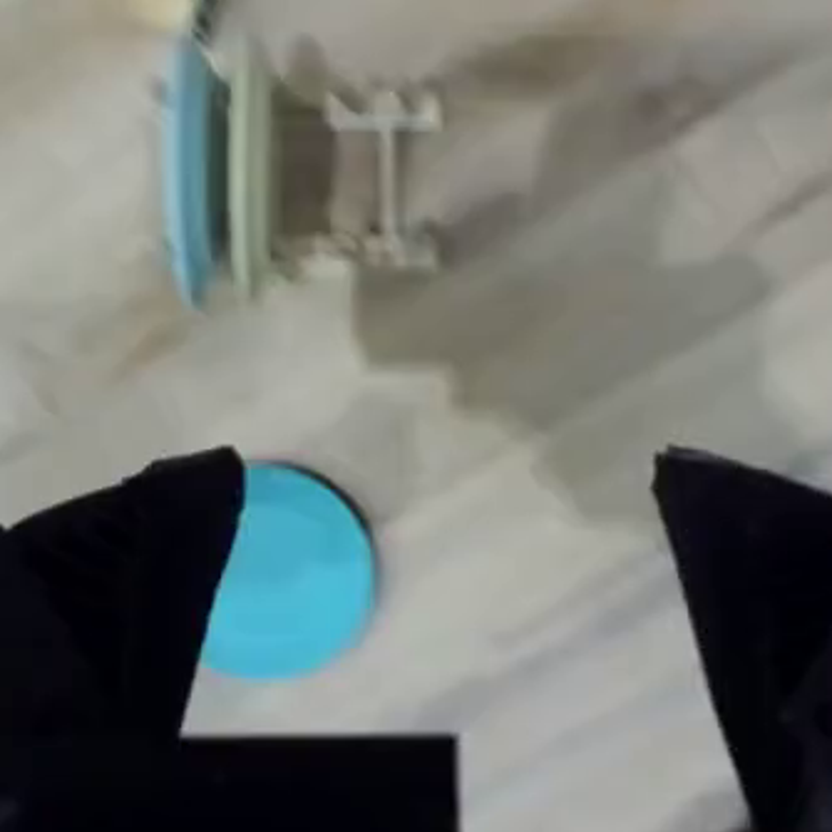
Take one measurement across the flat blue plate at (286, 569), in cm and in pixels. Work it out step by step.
True size ≈ 11.1 cm
Opposite edges: (276, 679), (322, 478)
Apparent size = √((322 − 276)² + (679 − 478)²) = 206 px
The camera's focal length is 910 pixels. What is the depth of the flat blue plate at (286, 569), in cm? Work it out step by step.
Depth = focal length × true size / apparent size = 910 × 11.1 / 206 = 49.0 cm
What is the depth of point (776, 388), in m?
0.446
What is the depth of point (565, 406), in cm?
45.2
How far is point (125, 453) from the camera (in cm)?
46.5
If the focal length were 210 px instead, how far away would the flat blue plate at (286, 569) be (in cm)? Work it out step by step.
Depth = focal length × true size / apparent size = 210 × 11.1 / 206 = 11.3 cm
